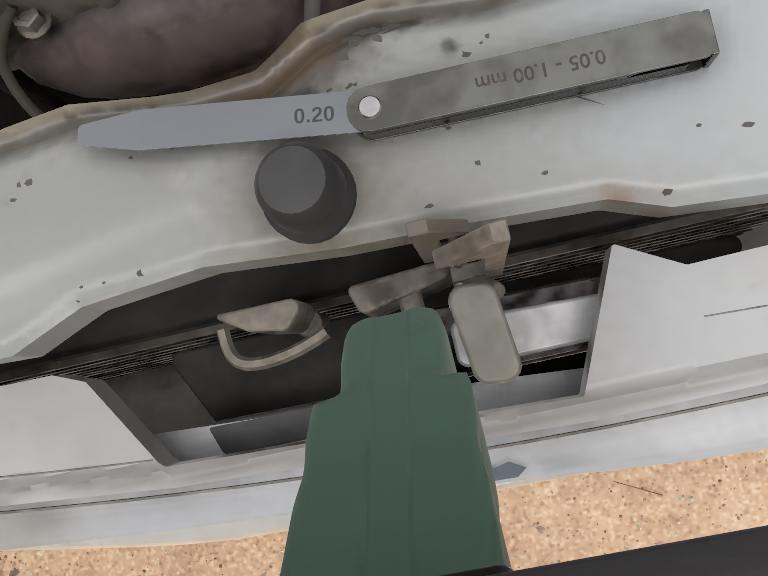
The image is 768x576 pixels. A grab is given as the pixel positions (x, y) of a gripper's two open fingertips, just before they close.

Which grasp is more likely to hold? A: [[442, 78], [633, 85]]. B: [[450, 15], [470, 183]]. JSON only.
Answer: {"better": "B", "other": "too_narrow"}

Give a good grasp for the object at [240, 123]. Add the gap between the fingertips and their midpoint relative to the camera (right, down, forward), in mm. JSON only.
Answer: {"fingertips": [[396, 29], [435, 187]], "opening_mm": 50, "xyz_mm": [9, -54, 211]}

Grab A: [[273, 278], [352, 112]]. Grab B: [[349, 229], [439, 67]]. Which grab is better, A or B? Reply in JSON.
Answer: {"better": "A", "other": "finger_hits_object"}

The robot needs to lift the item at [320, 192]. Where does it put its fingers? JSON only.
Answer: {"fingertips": [[258, 256], [363, 138]]}

